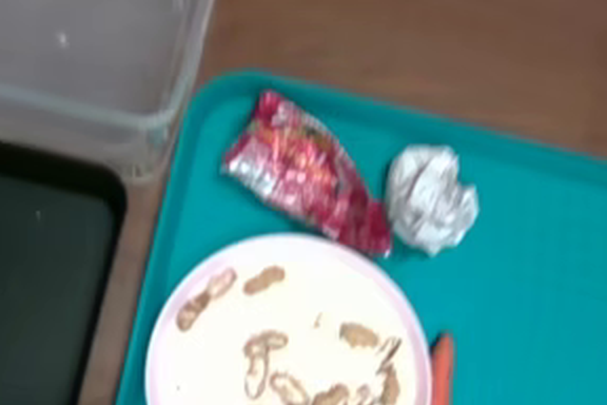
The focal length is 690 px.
Straight-line distance, the red snack wrapper @ x=287, y=159 to the teal tray @ x=549, y=294: 21.4 cm.
Width-wise, the red snack wrapper @ x=287, y=159 comes in at 5.6 cm.
Based on the photo, the length of the red snack wrapper @ x=287, y=159 is estimated at 12.1 cm.
